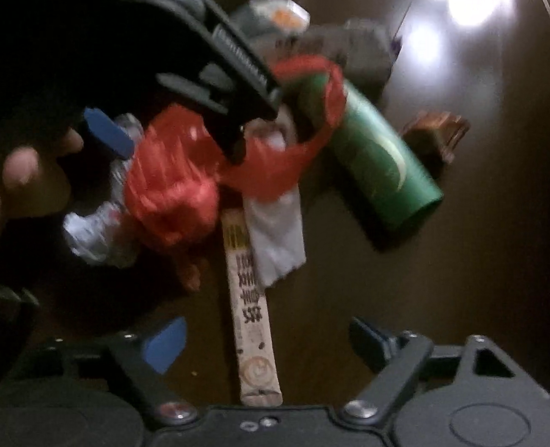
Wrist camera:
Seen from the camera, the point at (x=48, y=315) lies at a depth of 25.4 centimetres.
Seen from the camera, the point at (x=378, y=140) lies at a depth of 22.1 centimetres.
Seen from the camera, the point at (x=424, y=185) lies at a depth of 20.6 centimetres.
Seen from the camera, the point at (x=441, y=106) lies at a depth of 29.0 centimetres.
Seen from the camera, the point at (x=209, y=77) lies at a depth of 13.3 centimetres.
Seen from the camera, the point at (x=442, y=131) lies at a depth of 24.0 centimetres.
